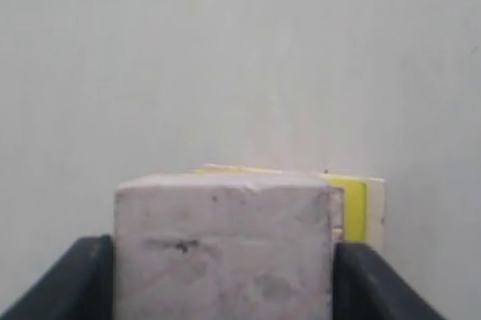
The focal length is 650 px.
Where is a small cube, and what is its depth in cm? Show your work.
Pixel: (223, 254)
Endpoints: (116, 282), (331, 290)
Apparent size = √((331 - 116)² + (290 - 282)²) = 215 px
True size ≈ 3.9 cm
Distance from the camera = focal length · true size / apparent size = 650 · 3.9 / 215 = 11.8 cm
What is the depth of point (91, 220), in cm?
37.5
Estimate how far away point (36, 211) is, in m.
0.38
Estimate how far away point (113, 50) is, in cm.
38.7
